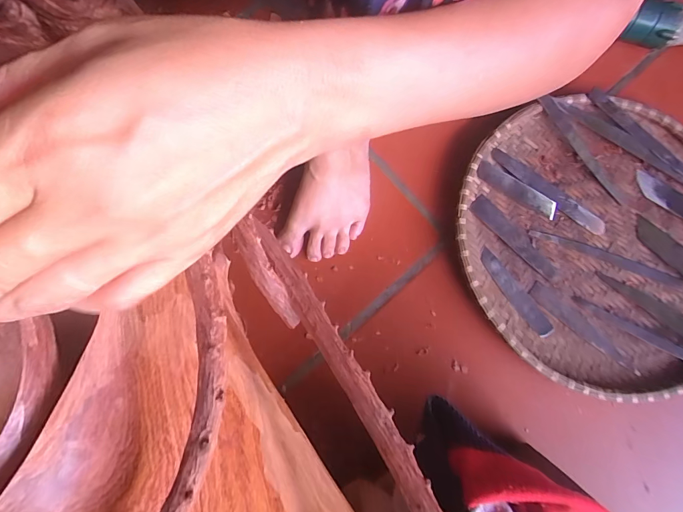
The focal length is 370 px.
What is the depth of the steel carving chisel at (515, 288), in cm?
42.6
